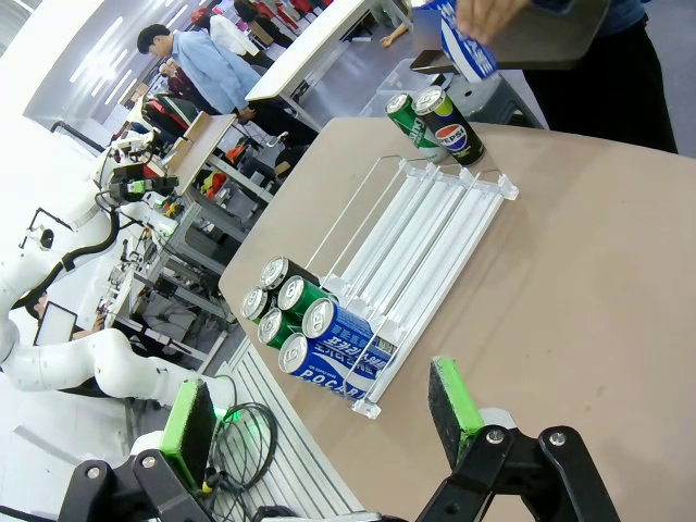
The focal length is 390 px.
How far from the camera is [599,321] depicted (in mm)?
368

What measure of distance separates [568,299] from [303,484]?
0.620 metres

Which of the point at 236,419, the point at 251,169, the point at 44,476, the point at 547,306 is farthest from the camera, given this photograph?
the point at 251,169

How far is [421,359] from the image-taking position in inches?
20.16

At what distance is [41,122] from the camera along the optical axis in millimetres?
3371

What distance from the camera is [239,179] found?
2435mm

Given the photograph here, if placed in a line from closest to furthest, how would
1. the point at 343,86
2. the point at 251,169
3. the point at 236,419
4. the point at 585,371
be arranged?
the point at 585,371 < the point at 236,419 < the point at 251,169 < the point at 343,86

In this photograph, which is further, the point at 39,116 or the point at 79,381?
the point at 39,116

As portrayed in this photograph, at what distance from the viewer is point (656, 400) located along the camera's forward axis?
0.286 meters

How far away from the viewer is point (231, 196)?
13.575 ft

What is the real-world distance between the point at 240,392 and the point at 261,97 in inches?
64.54

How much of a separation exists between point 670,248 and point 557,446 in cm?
40.3

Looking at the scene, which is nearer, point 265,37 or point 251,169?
point 251,169

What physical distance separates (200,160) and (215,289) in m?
1.146

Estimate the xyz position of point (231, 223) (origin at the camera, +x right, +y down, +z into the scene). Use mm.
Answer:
(-864, -343, 2788)

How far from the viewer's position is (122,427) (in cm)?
291.5

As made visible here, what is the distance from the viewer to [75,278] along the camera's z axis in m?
2.298

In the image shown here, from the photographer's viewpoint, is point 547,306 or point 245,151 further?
point 245,151

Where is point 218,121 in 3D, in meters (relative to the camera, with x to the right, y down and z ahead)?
(-0.890, -1.013, 2.451)

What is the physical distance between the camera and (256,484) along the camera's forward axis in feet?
2.669

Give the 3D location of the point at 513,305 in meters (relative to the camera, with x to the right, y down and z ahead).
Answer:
(0.202, 0.043, 0.455)

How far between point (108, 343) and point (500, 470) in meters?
0.952

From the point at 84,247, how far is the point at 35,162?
3.167m
